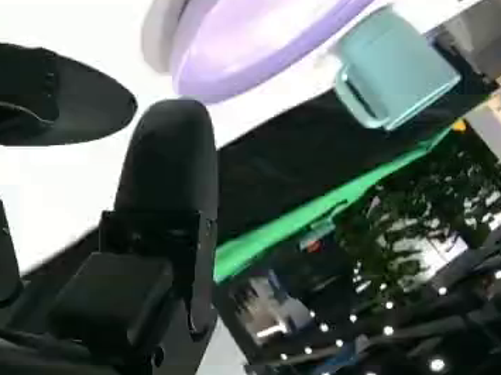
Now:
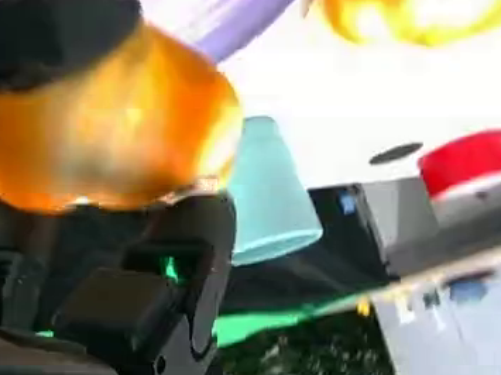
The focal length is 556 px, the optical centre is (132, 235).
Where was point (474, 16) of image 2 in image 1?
out of view
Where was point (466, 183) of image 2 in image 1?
out of view
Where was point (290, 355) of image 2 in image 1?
[393, 199]
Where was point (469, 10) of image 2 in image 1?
out of view
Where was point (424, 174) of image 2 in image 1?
out of view
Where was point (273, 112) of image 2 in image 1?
[387, 0]
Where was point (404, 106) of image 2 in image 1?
out of view
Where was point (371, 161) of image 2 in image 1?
out of view
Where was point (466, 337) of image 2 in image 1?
out of view
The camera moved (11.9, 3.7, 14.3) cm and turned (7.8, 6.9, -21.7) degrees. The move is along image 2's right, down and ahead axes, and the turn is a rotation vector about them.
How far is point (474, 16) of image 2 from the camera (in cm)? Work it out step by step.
Match in image 1: out of view, so can't triangulate
Depth by eye ≈ 25.1 cm
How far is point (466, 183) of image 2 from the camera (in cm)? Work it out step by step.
Match in image 1: out of view, so can't triangulate
Depth by eye ≈ 59.6 cm
